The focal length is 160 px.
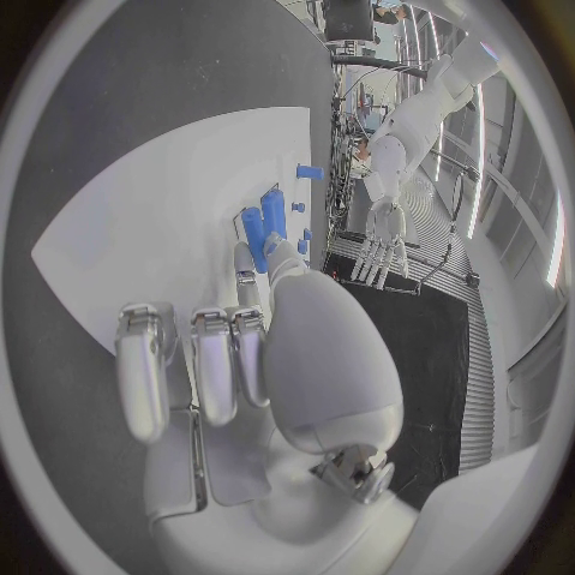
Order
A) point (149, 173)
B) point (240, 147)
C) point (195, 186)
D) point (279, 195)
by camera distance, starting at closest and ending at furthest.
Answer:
point (149, 173)
point (195, 186)
point (240, 147)
point (279, 195)

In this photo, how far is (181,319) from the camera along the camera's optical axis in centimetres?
10.2

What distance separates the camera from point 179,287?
96 mm

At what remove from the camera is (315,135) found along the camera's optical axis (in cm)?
30.1

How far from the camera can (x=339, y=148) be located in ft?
1.85

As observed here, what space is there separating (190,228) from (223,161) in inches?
2.01

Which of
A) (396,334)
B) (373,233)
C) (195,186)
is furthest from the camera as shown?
(396,334)

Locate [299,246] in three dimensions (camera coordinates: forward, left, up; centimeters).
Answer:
(30.5, -2.3, 6.2)

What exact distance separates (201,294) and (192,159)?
80 mm

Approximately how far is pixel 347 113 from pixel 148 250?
0.91 meters

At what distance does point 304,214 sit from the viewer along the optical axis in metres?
0.32

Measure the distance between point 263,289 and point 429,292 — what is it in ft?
4.83

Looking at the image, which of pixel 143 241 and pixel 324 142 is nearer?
pixel 143 241

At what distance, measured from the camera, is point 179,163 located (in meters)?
0.07

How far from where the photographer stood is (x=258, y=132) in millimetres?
133

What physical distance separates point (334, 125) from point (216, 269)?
641 millimetres

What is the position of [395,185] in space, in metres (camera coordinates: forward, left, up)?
(0.295, -0.247, 0.185)

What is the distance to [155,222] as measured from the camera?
0.07 meters

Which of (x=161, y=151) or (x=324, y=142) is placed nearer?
(x=161, y=151)

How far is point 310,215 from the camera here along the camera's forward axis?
371mm

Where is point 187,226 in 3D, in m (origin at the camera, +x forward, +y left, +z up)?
(0.092, 0.066, 0.033)

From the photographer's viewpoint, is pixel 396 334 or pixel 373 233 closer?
pixel 373 233

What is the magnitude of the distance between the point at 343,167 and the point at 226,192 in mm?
718
